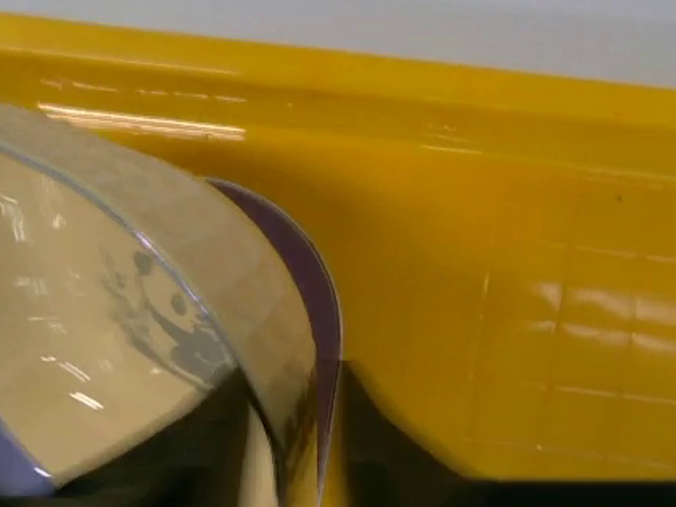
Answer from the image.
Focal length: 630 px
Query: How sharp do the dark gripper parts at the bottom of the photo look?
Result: Blurry and out of focus
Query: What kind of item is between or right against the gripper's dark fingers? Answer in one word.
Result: Bowl
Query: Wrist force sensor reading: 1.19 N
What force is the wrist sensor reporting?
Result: 1.19 N
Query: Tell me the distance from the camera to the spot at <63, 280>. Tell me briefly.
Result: It's 0.168 meters away.
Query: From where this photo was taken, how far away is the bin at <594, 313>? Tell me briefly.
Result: That's 0.236 meters.
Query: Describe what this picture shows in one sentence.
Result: A cream-coloured dish with a grey design inside sits with a purple-edged dish in a shiny yellow tray, with dark, blurry gripper fingers at the bottom.
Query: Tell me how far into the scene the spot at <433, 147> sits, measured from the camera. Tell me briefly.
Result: I'd estimate 0.232 meters.
